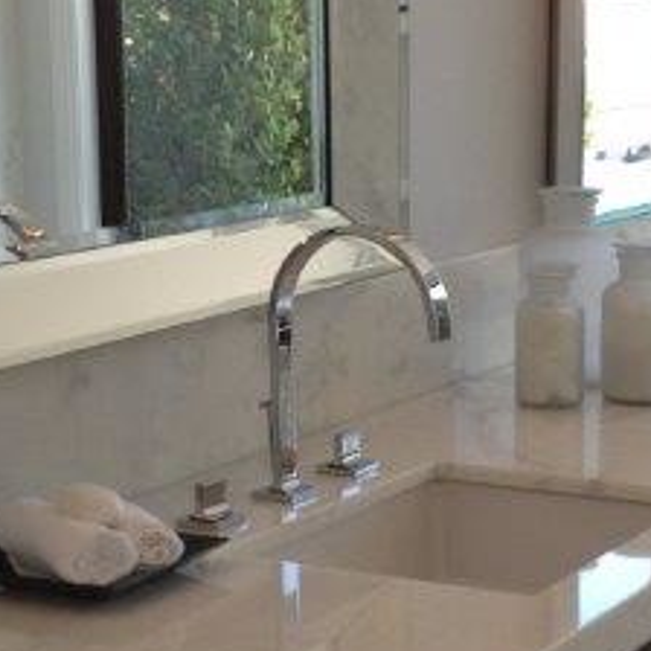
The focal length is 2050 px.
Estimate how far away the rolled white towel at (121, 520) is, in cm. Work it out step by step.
Edges: (70, 486), (179, 561)
Actual size ≈ 10.9 cm
Size in the image = √((179 − 70)² + (561 − 486)²) = 132 px
Distance = focal length × actual size / size in the image = 2050 × 10.9 / 132 = 169.3 cm
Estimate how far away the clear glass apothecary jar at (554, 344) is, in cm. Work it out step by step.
Edges: (550, 259), (550, 410)
Actual size ≈ 18.0 cm
Size in the image = 410 − 259 = 151 px
Distance = focal length × actual size / size in the image = 2050 × 18.0 / 151 = 244.4 cm
